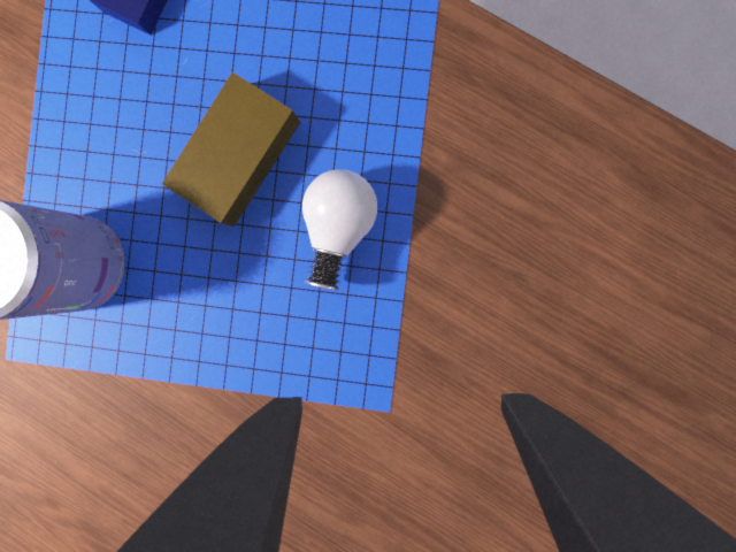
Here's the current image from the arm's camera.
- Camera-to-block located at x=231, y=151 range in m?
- 0.400 metres
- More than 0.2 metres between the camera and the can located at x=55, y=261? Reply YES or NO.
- YES
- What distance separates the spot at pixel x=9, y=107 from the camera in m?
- 0.447 metres
